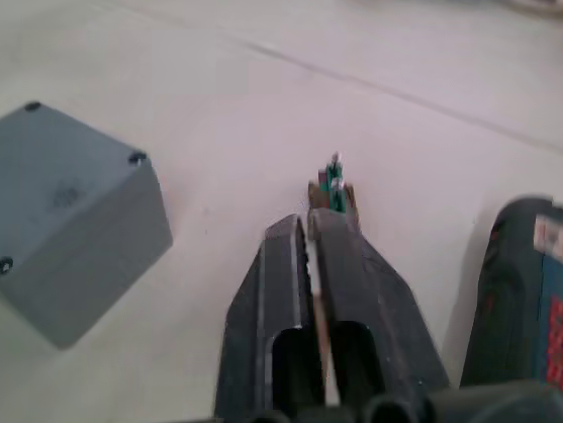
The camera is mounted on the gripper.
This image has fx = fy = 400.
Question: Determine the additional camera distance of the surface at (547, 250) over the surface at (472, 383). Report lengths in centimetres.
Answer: Approx. 2.8 centimeters.

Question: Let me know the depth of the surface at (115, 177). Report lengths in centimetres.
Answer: Approx. 14.1 centimeters.

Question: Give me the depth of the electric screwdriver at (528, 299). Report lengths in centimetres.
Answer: Approx. 15.0 centimeters.

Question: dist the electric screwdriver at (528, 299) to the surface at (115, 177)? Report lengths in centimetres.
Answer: Approx. 16.1 centimeters.

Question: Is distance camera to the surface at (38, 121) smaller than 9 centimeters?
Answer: No.

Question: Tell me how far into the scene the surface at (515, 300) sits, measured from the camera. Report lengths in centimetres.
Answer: Approx. 15.2 centimeters.

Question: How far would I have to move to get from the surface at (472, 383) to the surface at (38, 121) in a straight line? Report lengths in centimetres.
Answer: Approx. 18.9 centimeters.

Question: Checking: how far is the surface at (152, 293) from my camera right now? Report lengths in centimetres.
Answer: Approx. 17.1 centimeters.

